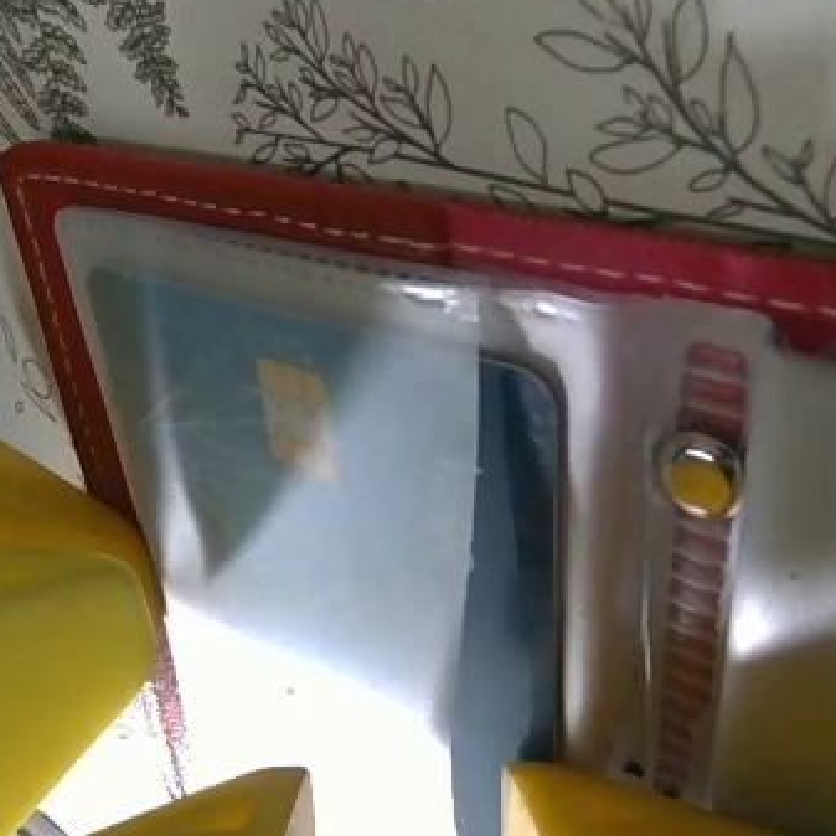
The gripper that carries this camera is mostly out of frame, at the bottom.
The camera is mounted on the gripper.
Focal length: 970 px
am I lined up on the blue card at (224, 445) to within 2 cm
True or false? false
Should the end effector go left or right so it's aligned with the snap at (698, 480)? For the snap at (698, 480), it's right.
Would a 4 cm advance of the TCP along its approach vector fall short of the blue card at (224, 445)? True or false? false
Give the vertical distance between the gripper's pointing direction and the snap at (698, 480) in the hand-mounted camera view. Nudge it 4.0 cm up.
